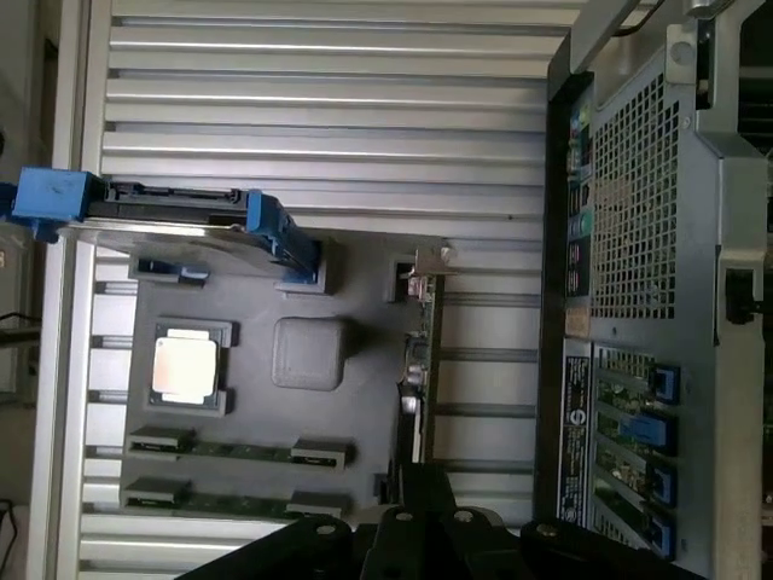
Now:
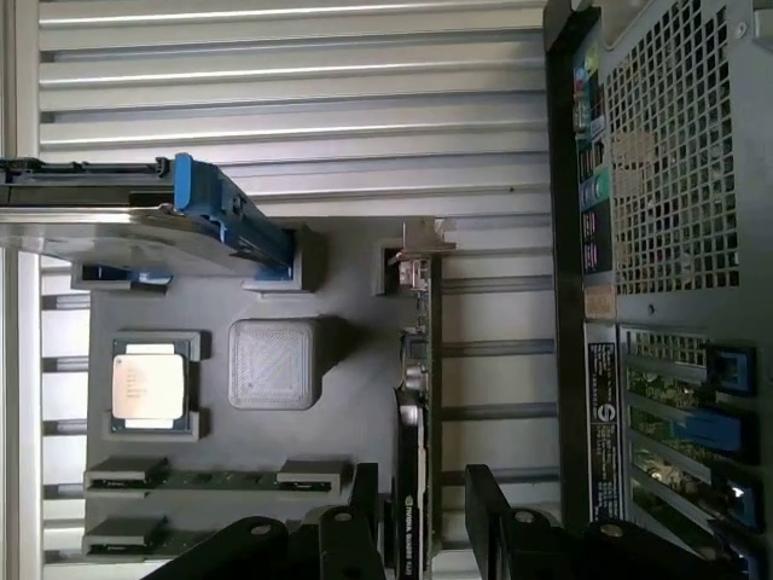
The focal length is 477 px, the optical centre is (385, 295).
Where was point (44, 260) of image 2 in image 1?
[99, 250]
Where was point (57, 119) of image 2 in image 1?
[118, 128]
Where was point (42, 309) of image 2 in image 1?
[95, 293]
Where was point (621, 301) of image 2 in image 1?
[593, 322]
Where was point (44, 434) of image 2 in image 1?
[88, 401]
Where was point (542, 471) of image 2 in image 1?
[520, 465]
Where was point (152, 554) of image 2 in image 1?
[179, 509]
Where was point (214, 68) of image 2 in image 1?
[258, 93]
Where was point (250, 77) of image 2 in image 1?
[289, 103]
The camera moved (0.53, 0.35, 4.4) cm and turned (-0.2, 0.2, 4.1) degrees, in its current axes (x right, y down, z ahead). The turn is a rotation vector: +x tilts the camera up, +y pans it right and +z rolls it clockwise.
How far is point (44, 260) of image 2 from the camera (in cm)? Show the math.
Match in image 1: (99, 250)
Lens distortion: small
Without the rotation = (99, 250) rotated by (0.2, -0.2, -4.1) degrees = (94, 269)
Shift in x = 94 - 44 = 50 px
Pixels from centre = 94 - 385 = -291 px
Depth = (focal length · move right - pixels from centre · move ahead) / shift = (477 · 0.53 - (-291) · 4.4) / 50 = (252.81 - (-1280.4)) / 50 = 1533.21 / 50 = 30.7 cm
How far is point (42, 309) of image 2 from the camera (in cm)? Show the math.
Match in image 1: (95, 293)
Lens distortion: small
Without the rotation = (95, 293) rotated by (0.2, -0.2, -4.1) degrees = (93, 312)
Shift in x = 93 - 42 = 51 px
Pixels from centre = 93 - 385 = -292 px
Depth = (focal length · move right - pixels from centre · move ahead) / shift = (477 · 0.53 - (-292) · 4.4) / 51 = (252.81 - (-1284.8)) / 51 = 1537.61 / 51 = 30.1 cm
